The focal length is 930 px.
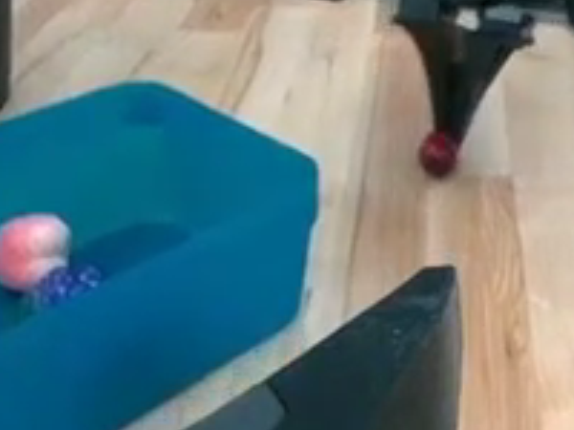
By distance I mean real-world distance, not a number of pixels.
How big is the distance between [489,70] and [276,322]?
0.174m

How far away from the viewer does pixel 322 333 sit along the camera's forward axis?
0.400 metres

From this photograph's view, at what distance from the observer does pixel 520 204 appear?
18.66 inches

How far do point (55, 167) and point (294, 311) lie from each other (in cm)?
12.0

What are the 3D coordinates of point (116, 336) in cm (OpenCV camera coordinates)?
(-5.2, 3.9, 33.2)

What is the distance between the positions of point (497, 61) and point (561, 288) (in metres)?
0.127

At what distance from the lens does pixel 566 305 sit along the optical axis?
40.0 cm

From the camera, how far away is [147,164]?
458 millimetres

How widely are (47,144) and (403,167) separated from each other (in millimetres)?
181

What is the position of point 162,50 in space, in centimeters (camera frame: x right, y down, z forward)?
(-7.9, -11.1, 65.8)

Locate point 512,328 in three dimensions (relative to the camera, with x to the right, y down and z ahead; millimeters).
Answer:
(96, 49, 393)

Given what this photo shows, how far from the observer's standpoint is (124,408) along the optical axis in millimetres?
355

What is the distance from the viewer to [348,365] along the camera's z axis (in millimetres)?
80

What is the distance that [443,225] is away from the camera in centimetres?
46.3

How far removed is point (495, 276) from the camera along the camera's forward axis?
423mm

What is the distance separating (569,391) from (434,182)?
0.166m

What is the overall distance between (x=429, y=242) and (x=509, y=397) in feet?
0.358

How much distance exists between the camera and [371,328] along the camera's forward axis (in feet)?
0.288
